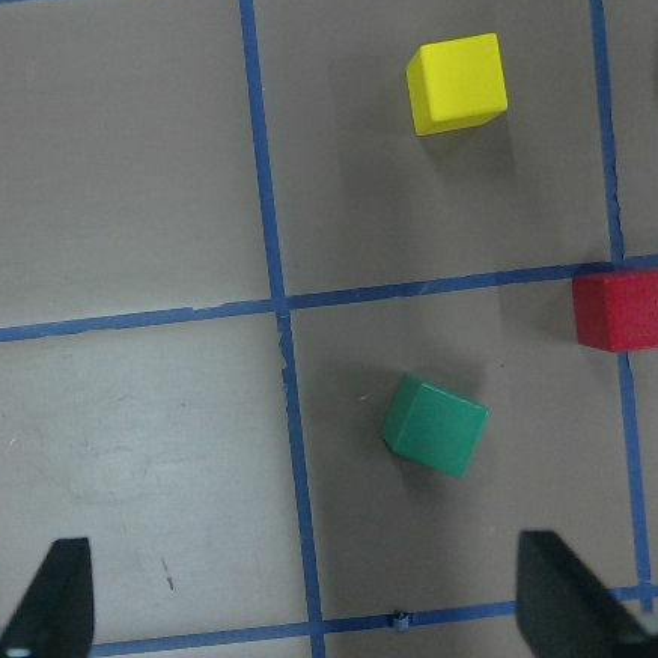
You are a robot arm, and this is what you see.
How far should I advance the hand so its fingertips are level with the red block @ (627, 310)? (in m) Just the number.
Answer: 0.292
